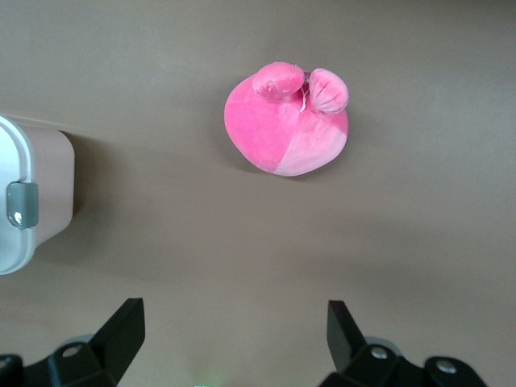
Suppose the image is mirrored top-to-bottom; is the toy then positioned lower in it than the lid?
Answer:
Yes
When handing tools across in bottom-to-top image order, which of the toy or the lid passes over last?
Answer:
The toy
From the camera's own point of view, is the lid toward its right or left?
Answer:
Left
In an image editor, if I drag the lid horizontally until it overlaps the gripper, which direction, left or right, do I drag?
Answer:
Right
